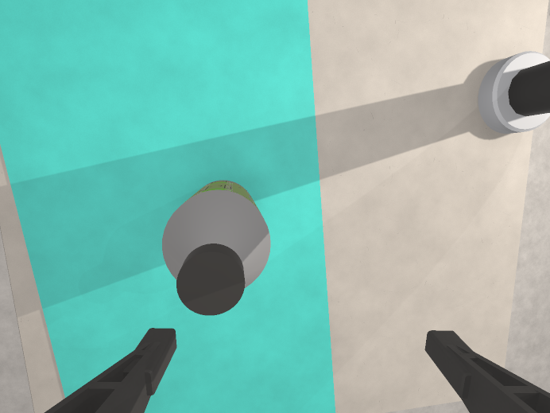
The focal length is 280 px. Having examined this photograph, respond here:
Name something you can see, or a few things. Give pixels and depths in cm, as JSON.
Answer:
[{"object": "bottle", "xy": [215, 263], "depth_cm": 12.3}]

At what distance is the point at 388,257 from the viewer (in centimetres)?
35.7

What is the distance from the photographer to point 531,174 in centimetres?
115.7

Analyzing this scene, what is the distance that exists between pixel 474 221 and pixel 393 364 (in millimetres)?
220

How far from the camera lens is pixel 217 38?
0.29 m

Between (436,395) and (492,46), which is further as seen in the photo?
(436,395)

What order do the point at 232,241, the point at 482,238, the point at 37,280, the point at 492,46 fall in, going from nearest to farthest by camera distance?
the point at 232,241 < the point at 37,280 < the point at 492,46 < the point at 482,238

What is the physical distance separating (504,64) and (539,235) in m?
1.27

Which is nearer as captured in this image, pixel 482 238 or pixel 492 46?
pixel 492 46

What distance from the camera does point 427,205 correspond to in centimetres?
35.5

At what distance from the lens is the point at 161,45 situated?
0.920 feet

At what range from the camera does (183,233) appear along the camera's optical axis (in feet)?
0.51

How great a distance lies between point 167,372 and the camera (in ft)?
1.09

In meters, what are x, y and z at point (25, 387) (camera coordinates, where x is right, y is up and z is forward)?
(-0.885, -0.641, 0.974)

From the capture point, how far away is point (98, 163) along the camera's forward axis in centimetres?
28.8

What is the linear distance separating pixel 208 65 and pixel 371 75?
0.18 metres

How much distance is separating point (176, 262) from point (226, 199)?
0.153 ft

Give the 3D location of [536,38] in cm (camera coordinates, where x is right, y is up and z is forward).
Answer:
(31.7, 20.3, 34.3)
